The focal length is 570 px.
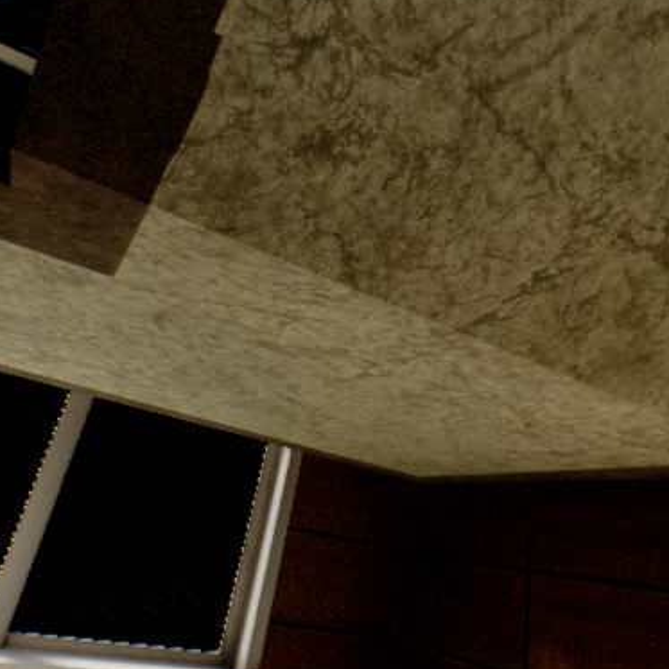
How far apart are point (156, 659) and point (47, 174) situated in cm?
298

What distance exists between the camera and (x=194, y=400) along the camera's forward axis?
2.86 metres

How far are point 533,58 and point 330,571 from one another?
10.8 ft

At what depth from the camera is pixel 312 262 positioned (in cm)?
127

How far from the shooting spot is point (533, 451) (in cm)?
255

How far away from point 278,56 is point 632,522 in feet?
8.56

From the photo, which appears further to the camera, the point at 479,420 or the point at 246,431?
the point at 246,431

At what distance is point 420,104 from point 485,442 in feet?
5.98

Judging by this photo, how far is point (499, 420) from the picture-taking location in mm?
2179

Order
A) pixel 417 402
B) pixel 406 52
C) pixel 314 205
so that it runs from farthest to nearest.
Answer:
pixel 417 402
pixel 314 205
pixel 406 52

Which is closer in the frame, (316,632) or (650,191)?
(650,191)

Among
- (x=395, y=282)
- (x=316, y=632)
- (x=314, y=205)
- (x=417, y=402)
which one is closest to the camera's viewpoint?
(x=314, y=205)

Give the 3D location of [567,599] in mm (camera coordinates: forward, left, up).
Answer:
(2850, -1137, -1275)

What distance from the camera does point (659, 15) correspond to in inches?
38.9

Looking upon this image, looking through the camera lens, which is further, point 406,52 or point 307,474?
point 307,474

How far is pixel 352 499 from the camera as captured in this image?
12.5ft

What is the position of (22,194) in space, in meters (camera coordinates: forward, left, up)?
(1.20, 0.65, 0.30)

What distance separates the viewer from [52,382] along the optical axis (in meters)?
3.08

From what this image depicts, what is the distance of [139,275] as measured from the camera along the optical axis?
149cm

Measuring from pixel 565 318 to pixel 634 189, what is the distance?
37 cm

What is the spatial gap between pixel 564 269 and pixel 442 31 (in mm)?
652

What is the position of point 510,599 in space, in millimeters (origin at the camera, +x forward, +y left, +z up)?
(3159, -948, -1407)

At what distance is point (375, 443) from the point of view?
120 inches
